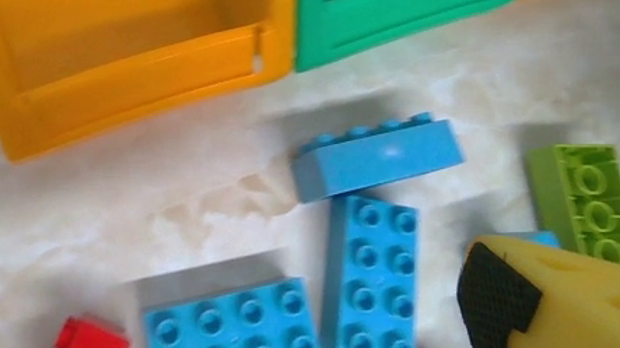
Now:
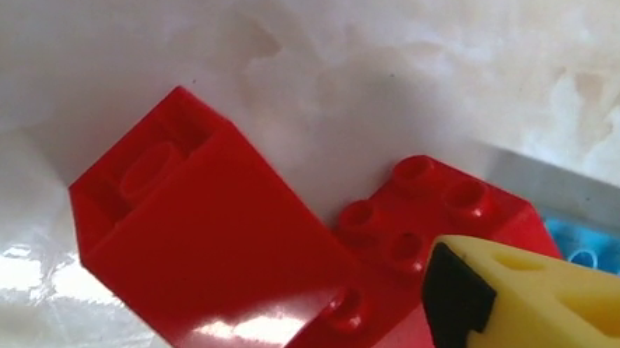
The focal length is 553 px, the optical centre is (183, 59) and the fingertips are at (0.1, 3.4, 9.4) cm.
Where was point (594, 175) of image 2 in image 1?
[217, 260]
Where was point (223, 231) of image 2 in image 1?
out of view
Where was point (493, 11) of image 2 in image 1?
[84, 210]
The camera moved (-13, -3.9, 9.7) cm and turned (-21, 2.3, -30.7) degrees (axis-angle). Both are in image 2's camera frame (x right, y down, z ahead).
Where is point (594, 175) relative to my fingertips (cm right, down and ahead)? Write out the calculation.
Match in image 1: (217, 260)
Lens distortion: small
Without the rotation = (217, 260) rotated by (21, -2.3, 30.7) degrees = (145, 42)
Disparity in x = 145 - 594 = -449 px
Pixels from centre = 145 - 183 = -38 px
Depth = (focal length * move right - pixels from centre * move ahead) / disparity = (553 * (-13) - (-38) * 9.7) / (-449) = (-7189 - (-368.6)) / (-449) = -6820.4 / (-449) = 15.2 cm
Right of the camera ~ 11.5 cm
Down from the camera ~ 3.3 cm
From the fingertips = (right, down, depth) - fingertips = (11.5, 3.3, 15.2) - (0.1, 3.4, 9.4) = (11.4, -0.1, 5.8) cm
Is that point where the fingertips would close? no
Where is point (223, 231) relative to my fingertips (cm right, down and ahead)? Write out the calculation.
Match in image 1: out of view, so can't triangulate
Estimated depth ~ 8.7 cm
Right of the camera = (x - centre x) * depth / focal length = (223 - 183) * 8.7 / 553 = 0.6 cm
Down from the camera = (y - centre y) * depth / focal length = (231 - 59) * 8.7 / 553 = 2.7 cm
From the fingertips = (right, down, depth) - fingertips = (0.6, 2.7, 8.7) - (0.1, 3.4, 9.4) = (0.5, -0.7, -0.7) cm
Is that point where the fingertips would close? yes
